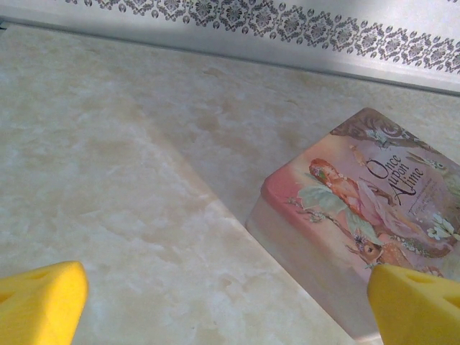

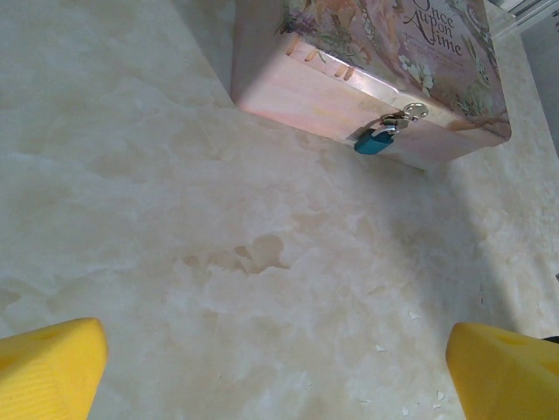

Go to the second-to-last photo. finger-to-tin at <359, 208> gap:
22.7 centimetres
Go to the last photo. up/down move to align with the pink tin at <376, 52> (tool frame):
6.8 centimetres up
